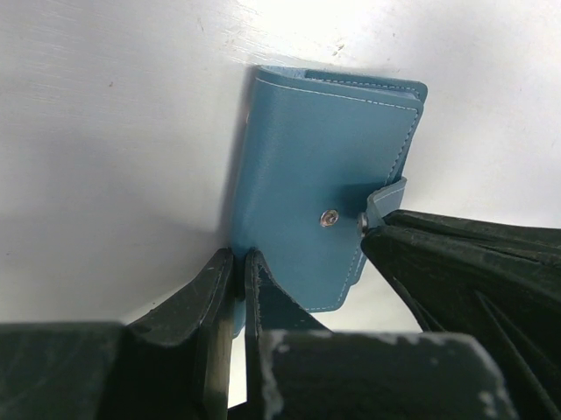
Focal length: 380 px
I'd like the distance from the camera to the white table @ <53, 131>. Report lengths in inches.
3.6 inches
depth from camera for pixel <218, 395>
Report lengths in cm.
8.4 centimeters
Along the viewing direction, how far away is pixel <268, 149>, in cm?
12.7 centimeters
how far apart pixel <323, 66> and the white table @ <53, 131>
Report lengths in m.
0.089 meters
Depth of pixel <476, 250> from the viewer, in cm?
11.2 centimeters
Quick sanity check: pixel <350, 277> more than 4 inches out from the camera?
yes
